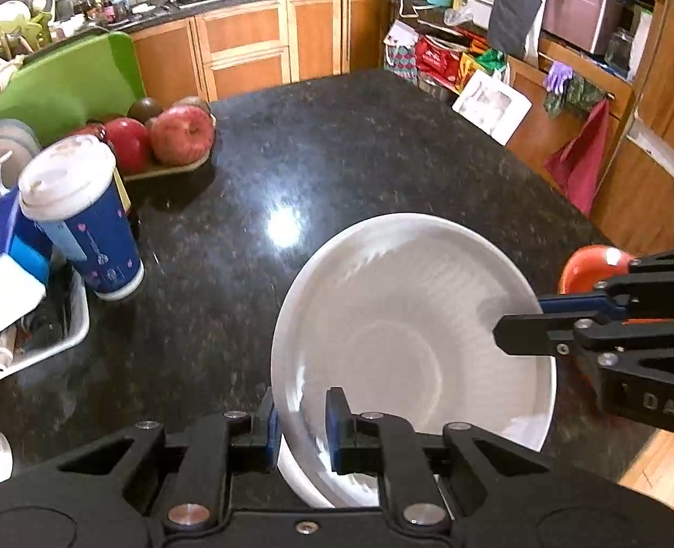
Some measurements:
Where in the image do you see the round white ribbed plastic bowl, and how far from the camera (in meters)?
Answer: x=412, y=330, 0.20 metres
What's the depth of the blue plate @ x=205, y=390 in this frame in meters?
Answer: no blue plate in this image
